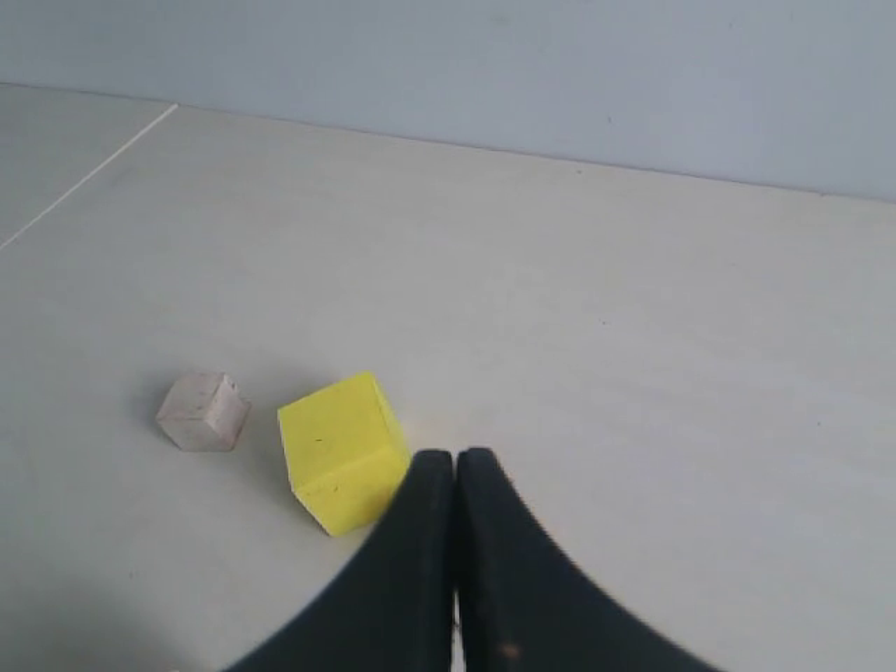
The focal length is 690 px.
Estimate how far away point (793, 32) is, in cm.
43.7
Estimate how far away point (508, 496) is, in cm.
9.8
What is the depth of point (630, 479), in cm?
39.5
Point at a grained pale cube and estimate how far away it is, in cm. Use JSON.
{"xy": [203, 412], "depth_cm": 46.6}
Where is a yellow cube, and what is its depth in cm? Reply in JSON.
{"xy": [346, 451], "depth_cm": 38.1}
